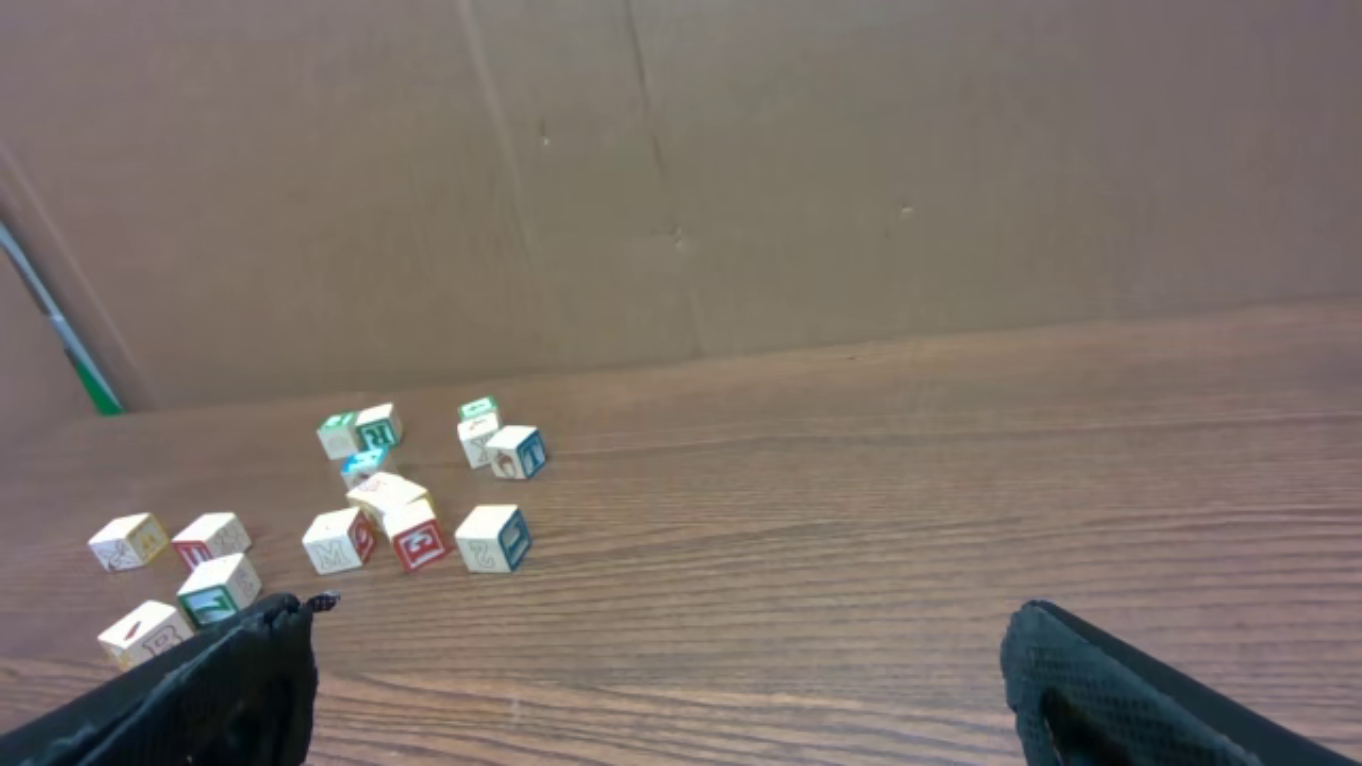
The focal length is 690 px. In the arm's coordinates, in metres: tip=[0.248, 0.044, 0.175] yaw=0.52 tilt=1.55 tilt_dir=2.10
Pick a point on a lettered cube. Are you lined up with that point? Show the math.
Lettered cube: at (154, 628)
Where the gripper would land if lowered straight down: below the picture
Offset right in the picture ≈ -0.342 m
Offset up in the picture ≈ 0.221 m
Picture right, in the arm's axes = (cos(yaw), sin(yaw)) = (cos(0.52), sin(0.52)) = (0.868, 0.497)
Picture up, in the arm's axes = (-sin(yaw), cos(yaw)) = (-0.497, 0.868)
Move = offset right × picture right + offset up × picture up = -0.342 × (0.868, 0.497) + 0.221 × (-0.497, 0.868) = (-0.407, 0.022) m
Goal = tip + move = (0.248, 0.044) + (-0.407, 0.022) = (-0.159, 0.066) m
Length of the move = √((-0.407)² + 0.022²) = 0.408 m
Lined up (within 0.02 m)? 0.408 ≥ 0.02, so no
